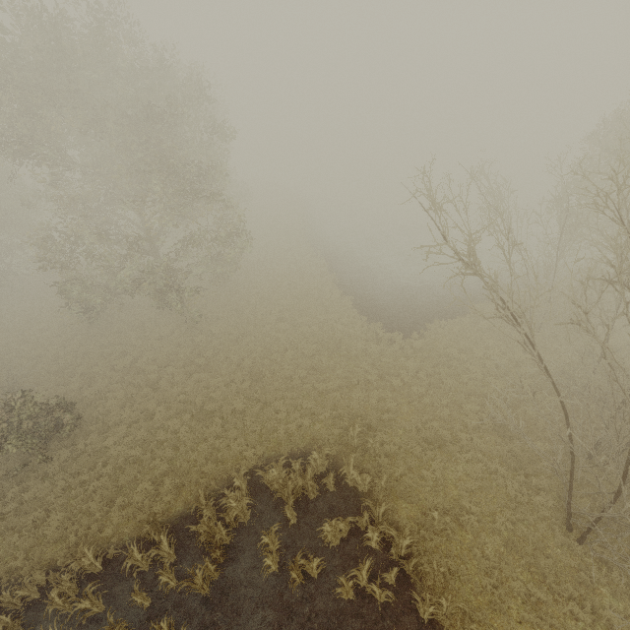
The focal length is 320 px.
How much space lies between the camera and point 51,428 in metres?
15.5

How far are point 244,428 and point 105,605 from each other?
740 centimetres

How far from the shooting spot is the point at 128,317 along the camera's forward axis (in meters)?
25.5

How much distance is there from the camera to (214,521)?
11.0m

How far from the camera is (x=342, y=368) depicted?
17.8 metres

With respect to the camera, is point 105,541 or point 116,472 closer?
point 105,541

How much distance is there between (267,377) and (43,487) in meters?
11.0

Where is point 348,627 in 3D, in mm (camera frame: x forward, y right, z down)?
(9414, 1015, 9341)

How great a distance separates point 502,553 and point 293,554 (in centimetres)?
700

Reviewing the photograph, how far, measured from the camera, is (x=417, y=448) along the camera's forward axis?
13.3 metres

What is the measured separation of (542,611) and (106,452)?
1807 cm

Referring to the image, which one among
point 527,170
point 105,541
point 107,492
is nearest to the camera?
point 105,541

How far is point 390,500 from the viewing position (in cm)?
1216

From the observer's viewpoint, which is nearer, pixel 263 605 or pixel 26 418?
pixel 263 605

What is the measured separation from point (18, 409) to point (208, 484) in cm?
963

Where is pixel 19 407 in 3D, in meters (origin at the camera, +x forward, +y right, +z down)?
(14.05, -13.19, 4.10)

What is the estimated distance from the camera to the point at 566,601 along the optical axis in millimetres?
9305

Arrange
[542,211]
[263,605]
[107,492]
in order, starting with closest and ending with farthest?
1. [263,605]
2. [107,492]
3. [542,211]

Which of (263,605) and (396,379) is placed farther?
(396,379)
